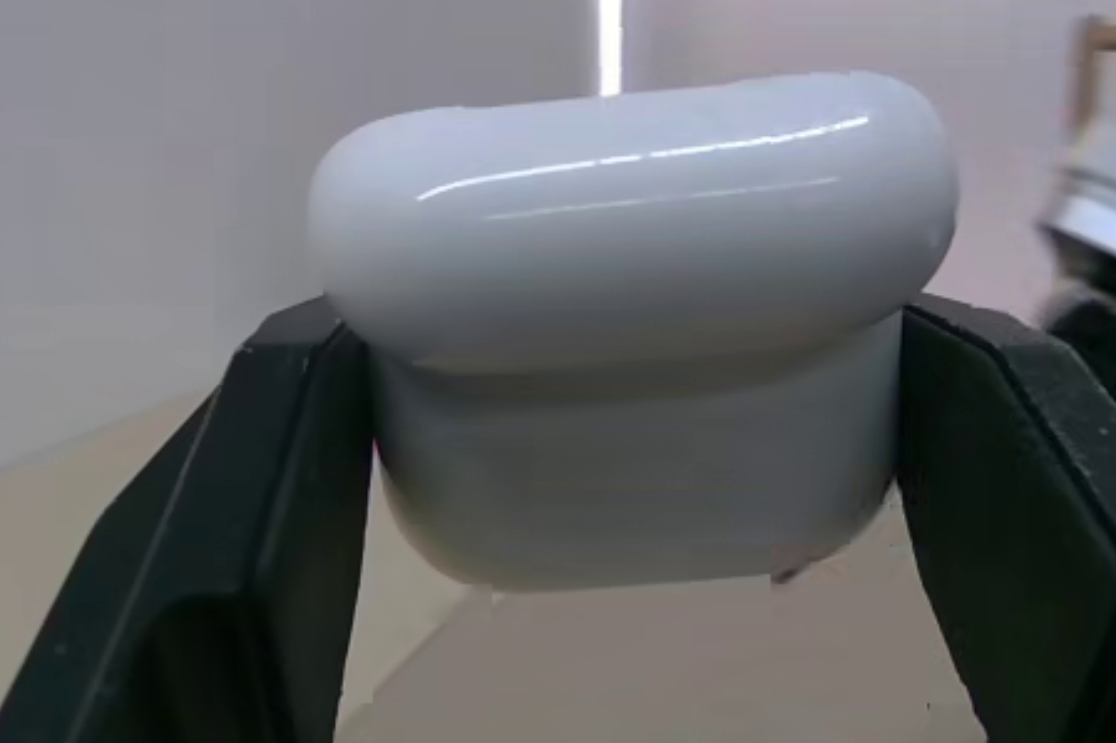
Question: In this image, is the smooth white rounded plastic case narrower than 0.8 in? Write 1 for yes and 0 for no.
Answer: 0

